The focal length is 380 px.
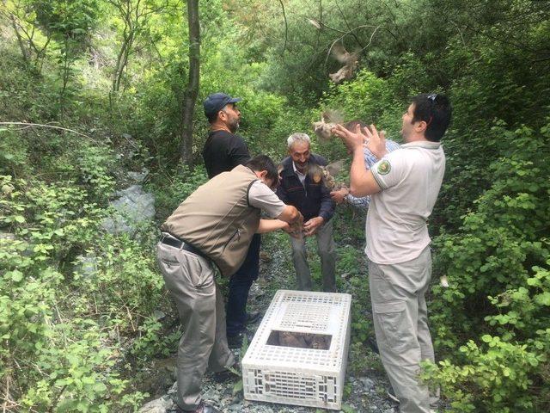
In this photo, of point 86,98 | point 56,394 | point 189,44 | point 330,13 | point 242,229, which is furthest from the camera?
point 330,13

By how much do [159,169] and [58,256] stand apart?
2.76m

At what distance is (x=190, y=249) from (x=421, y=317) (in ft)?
5.39

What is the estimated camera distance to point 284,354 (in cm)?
267

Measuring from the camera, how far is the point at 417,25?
8602mm

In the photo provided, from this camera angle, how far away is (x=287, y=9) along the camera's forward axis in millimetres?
11211

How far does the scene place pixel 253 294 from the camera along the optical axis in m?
4.33

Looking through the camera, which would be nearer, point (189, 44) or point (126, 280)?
point (126, 280)

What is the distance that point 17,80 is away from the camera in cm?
573

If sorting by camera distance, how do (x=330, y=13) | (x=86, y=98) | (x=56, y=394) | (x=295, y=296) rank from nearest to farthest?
(x=56, y=394) → (x=295, y=296) → (x=86, y=98) → (x=330, y=13)

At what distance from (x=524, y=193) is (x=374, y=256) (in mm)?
1344

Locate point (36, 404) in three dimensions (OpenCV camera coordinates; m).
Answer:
(-1.32, 1.09, 2.11)

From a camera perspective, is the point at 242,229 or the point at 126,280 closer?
the point at 242,229

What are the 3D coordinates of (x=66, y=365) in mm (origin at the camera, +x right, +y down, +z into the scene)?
(-1189, 905, 2182)

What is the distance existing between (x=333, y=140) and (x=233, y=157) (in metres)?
2.98

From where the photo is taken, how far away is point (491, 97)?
16.8 ft

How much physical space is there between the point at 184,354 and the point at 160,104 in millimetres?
4995

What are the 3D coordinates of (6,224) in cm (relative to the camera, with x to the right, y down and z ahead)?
(-275, 19, 391)

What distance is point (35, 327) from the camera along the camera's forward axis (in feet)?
6.72

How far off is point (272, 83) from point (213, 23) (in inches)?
159

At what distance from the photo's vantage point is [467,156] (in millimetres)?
4391

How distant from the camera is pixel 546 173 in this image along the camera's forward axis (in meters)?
3.00
